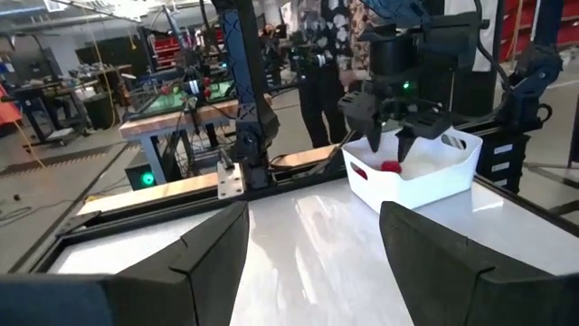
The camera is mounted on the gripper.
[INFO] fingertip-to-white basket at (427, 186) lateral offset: right: 19.4 centimetres
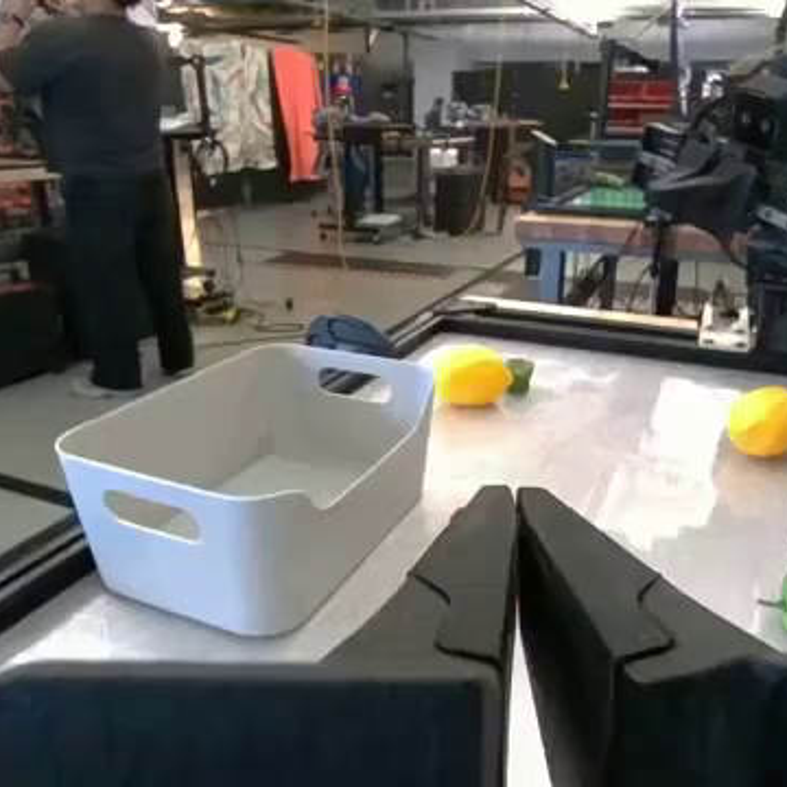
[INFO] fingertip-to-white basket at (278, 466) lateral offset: left: 13.4 centimetres
